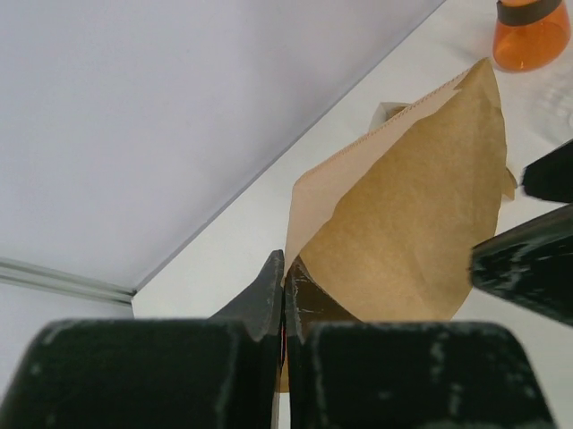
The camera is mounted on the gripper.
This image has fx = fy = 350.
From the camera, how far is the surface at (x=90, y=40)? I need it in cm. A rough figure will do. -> about 45 cm
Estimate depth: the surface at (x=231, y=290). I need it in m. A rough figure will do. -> about 0.63 m
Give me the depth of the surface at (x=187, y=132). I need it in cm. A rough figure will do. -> about 60 cm
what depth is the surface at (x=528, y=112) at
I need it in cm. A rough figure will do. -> about 46 cm
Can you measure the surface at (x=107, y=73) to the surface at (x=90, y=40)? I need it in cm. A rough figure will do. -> about 5 cm
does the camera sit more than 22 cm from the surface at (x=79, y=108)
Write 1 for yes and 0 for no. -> 1
